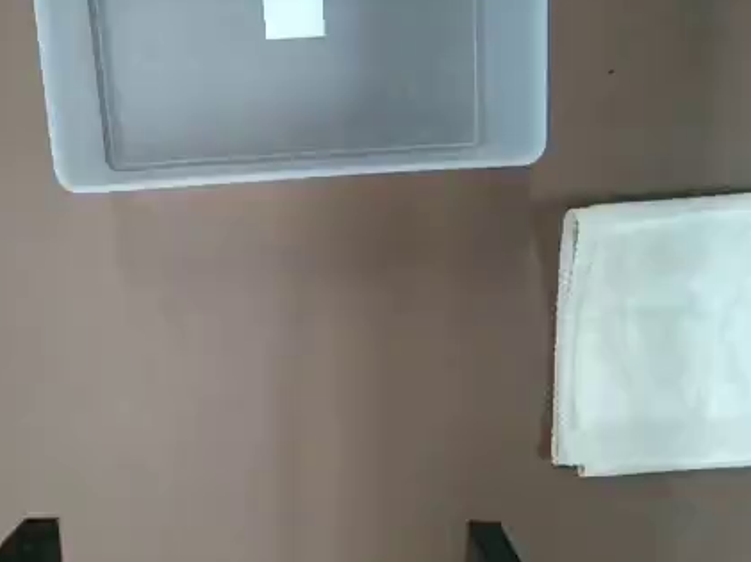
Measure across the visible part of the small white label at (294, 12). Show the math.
Physical size ≈ 4.7 cm
Edges: (264, 15), (324, 11)
Apparent size = √((324 - 264)² + (15 - 11)²) = 60 px
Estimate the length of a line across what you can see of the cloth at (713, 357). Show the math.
Physical size ≈ 23.6 cm
Edges: (706, 198), (719, 466)
Apparent size = √((719 - 706)² + (466 - 198)²) = 268 px
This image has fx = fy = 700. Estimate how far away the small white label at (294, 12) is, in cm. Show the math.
Depth = focal length · physical size / apparent size = 700 · 4.7 / 60 = 54.8 cm
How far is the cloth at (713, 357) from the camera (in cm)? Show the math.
Depth = focal length · physical size / apparent size = 700 · 23.6 / 268 = 61.6 cm
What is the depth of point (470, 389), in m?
0.599
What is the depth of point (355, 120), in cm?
54.9
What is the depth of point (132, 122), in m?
0.540
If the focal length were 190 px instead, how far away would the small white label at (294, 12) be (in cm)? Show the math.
Depth = focal length · physical size / apparent size = 190 · 4.7 / 60 = 14.9 cm
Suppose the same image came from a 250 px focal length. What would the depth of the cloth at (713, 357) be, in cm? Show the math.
Depth = focal length · physical size / apparent size = 250 · 23.6 / 268 = 22.0 cm
